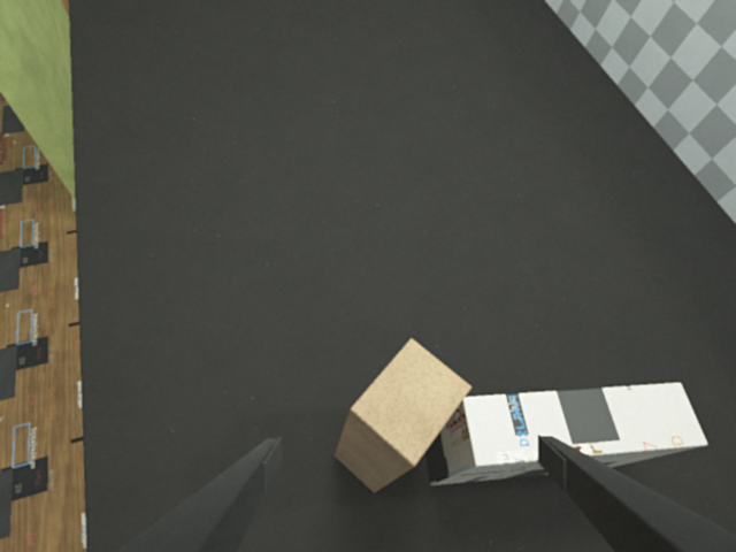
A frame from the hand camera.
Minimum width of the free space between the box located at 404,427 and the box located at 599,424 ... 0.010 meters
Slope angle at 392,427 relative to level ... 0°
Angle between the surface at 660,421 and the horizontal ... 0°
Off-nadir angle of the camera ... 31°
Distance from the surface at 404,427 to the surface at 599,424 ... 0.169 meters
